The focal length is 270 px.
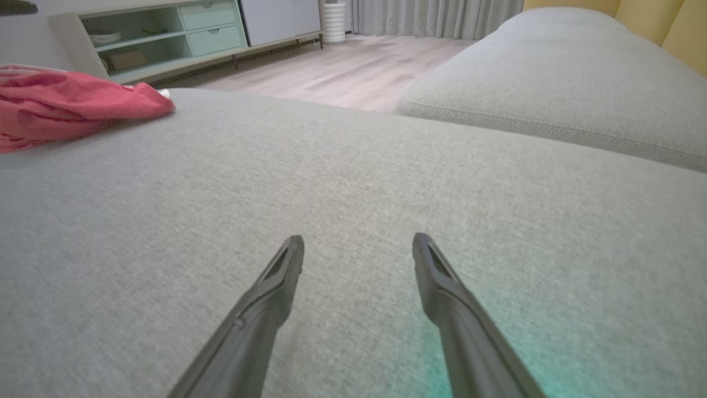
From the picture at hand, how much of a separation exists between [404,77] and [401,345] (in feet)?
6.607

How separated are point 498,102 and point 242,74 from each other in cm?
221.7

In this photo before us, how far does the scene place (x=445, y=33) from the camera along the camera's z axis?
9.774 ft

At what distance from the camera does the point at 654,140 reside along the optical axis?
1.045 feet

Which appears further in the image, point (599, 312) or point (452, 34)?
point (452, 34)

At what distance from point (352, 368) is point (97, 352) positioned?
10.3 centimetres

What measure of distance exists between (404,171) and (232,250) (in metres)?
0.122

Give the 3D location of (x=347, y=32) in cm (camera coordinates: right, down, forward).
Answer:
(-8.7, -244.1, 348.6)

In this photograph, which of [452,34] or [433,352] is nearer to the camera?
[433,352]

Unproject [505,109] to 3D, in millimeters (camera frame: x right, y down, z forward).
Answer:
(220, -161, 389)

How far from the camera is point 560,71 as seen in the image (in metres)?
0.448

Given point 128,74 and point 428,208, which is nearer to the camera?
point 428,208

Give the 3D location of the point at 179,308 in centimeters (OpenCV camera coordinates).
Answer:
(-7.6, 3.8, 11.7)

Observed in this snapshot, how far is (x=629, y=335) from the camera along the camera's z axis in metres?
0.098

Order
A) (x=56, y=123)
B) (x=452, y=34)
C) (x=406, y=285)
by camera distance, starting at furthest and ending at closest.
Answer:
(x=452, y=34) > (x=56, y=123) > (x=406, y=285)

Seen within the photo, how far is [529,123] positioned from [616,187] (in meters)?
0.238

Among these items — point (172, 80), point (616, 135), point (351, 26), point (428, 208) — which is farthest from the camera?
point (351, 26)

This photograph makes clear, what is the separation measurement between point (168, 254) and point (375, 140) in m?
0.172

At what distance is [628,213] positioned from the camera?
152 millimetres

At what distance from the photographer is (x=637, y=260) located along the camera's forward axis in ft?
0.412

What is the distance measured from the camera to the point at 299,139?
240 mm

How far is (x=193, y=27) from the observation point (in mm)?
1713

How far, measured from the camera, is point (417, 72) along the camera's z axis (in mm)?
1905
